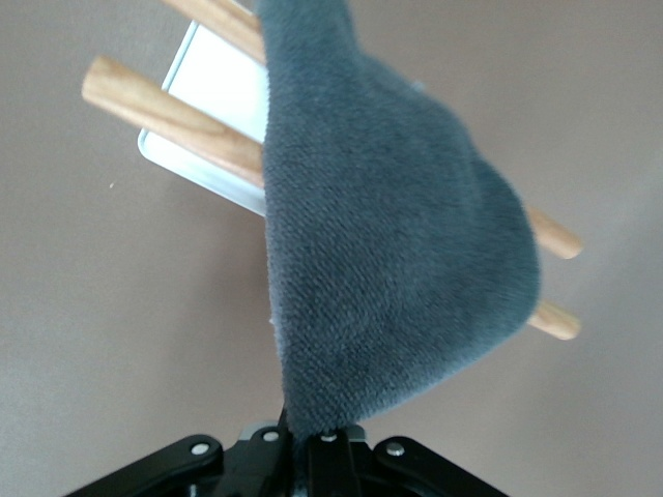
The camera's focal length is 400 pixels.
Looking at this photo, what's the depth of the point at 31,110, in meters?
About 0.225 m.
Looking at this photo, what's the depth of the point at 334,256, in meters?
About 0.128 m.
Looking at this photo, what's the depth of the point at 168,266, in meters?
About 0.270 m.
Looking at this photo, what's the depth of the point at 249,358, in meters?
About 0.305 m.
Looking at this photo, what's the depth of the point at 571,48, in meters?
About 0.292 m.
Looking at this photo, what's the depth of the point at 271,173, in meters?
About 0.132 m.
